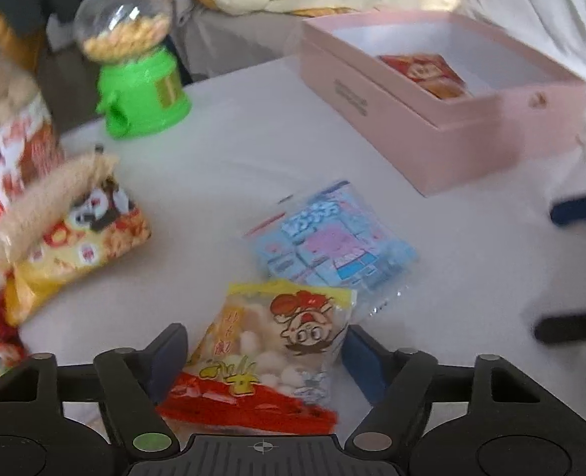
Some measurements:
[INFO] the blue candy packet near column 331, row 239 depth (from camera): 18.8 cm.
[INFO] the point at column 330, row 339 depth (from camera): 13.2 cm.
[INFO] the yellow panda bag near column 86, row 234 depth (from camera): 18.2 cm.
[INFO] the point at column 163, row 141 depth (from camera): 29.1 cm.
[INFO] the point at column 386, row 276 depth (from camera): 17.5 cm.
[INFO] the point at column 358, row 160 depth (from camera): 25.7 cm.
